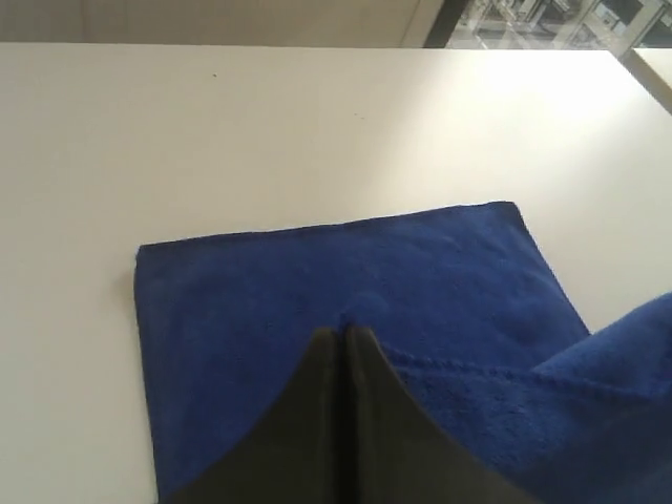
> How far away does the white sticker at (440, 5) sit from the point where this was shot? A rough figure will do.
I can't find the white sticker in this picture.
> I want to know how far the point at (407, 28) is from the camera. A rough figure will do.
102 cm.
